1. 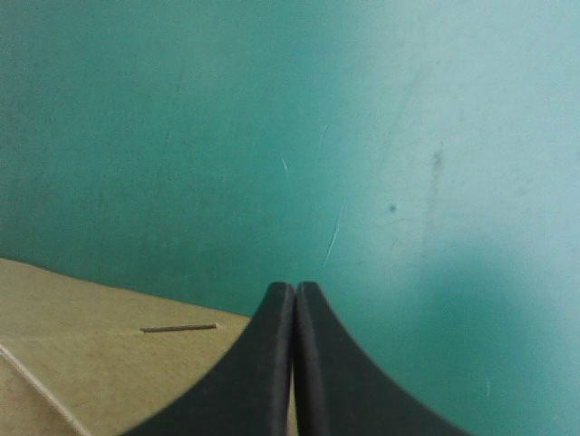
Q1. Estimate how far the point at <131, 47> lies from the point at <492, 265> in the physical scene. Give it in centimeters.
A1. 31.5 cm

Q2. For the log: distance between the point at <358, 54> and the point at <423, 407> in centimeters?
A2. 26.1 cm

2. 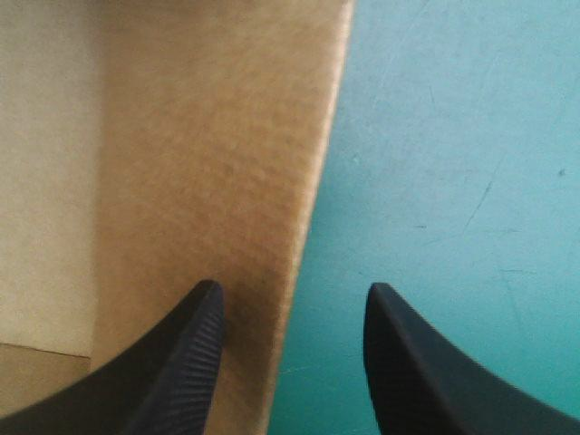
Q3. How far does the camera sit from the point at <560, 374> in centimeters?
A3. 24.1 cm

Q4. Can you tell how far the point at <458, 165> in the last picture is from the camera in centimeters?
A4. 22.4 cm

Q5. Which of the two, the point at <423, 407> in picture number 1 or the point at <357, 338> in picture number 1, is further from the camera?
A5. The point at <357, 338> in picture number 1

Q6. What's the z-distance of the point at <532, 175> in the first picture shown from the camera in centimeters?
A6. 24.1 cm

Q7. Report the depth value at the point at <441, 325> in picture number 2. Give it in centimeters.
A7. 23.6 cm

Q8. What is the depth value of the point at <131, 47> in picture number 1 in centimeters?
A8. 37.3 cm

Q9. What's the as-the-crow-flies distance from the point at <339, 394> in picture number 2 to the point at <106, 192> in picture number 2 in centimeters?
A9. 15.8 cm

